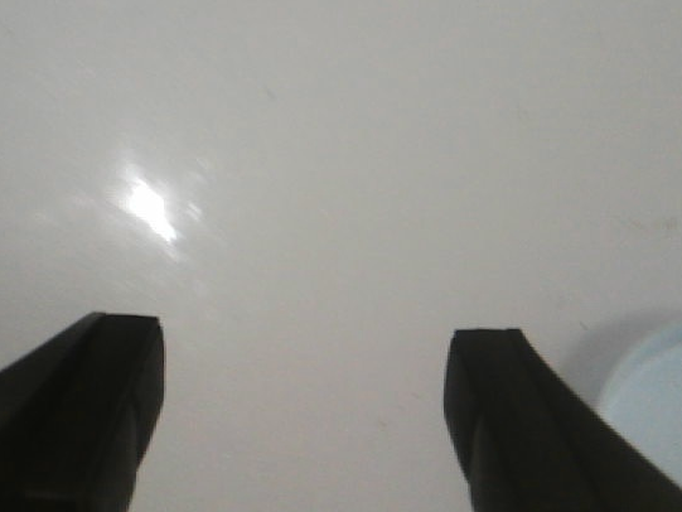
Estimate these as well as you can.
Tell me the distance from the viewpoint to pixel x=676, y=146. ~0.416 metres
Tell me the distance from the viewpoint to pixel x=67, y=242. ~0.357 metres
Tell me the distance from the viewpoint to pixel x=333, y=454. ~0.336 metres
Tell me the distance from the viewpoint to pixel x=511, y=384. ~0.097 metres
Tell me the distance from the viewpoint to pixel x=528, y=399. ~0.093 metres
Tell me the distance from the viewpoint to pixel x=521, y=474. ~0.078 metres
